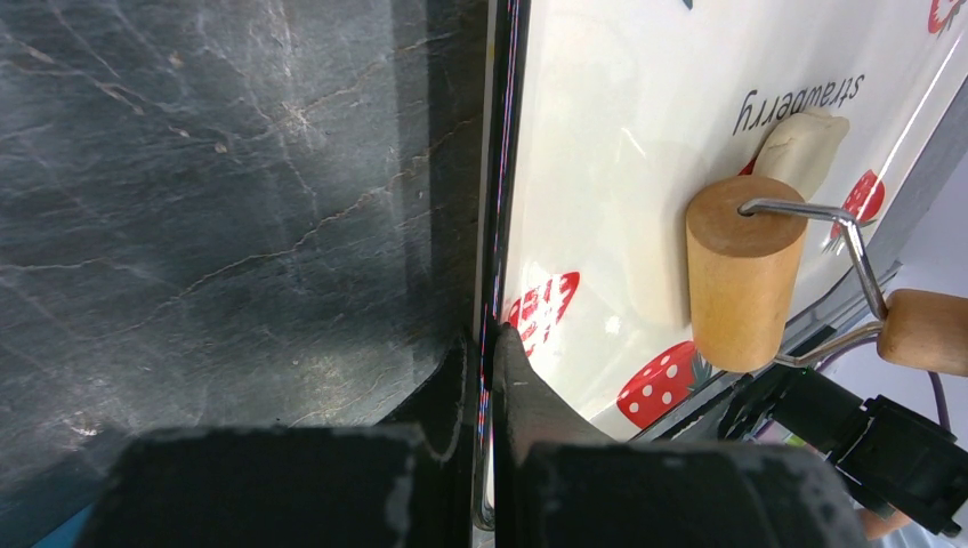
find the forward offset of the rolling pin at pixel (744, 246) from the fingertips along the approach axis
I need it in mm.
About 39 mm.
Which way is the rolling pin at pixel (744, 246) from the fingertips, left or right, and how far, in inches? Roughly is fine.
4 in right.
